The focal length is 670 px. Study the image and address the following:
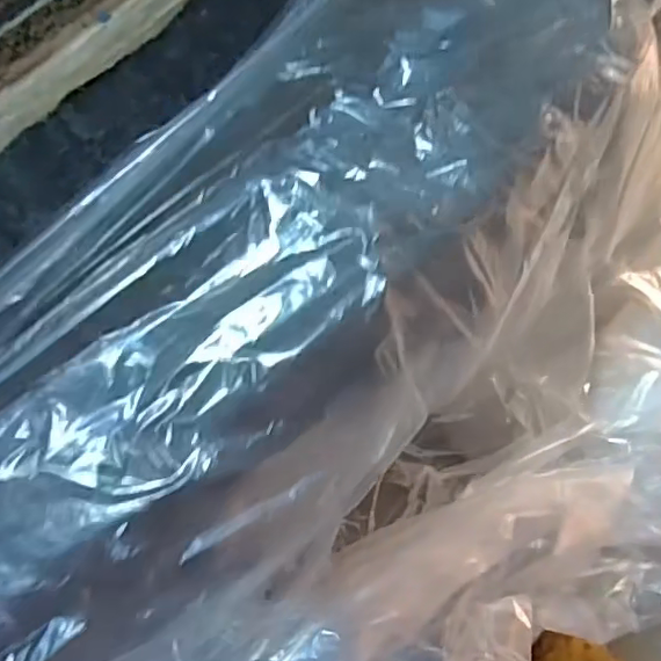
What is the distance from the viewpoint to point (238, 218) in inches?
12.80

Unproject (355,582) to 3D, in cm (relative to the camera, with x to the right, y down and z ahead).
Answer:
(1.6, 15.8, 41.0)

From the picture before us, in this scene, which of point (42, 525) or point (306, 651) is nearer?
point (42, 525)

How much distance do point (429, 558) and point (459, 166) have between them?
252mm

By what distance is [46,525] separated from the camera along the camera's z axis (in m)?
0.294

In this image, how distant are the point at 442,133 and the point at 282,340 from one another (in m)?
0.129

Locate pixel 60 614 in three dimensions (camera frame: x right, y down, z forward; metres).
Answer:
(-0.117, 0.124, 0.288)

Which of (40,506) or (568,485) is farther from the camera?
(568,485)

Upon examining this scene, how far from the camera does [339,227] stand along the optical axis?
0.319 meters

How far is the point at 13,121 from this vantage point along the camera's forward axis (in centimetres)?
36.0

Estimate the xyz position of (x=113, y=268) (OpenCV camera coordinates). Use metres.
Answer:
(-0.104, -0.029, 0.325)

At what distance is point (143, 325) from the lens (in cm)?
32.1

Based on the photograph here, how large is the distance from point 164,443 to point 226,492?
3.6 cm

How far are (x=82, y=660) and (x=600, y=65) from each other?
1.241 ft

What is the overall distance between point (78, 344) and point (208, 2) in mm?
204

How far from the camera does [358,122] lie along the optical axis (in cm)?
33.6

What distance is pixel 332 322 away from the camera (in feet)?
1.030

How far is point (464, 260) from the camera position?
34.2cm

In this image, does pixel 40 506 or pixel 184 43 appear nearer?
pixel 40 506

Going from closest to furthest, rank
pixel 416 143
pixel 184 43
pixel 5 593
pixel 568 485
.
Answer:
pixel 5 593 < pixel 416 143 < pixel 184 43 < pixel 568 485

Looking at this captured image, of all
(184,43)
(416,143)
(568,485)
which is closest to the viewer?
(416,143)

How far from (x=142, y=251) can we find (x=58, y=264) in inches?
1.50

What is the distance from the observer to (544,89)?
1.131 feet
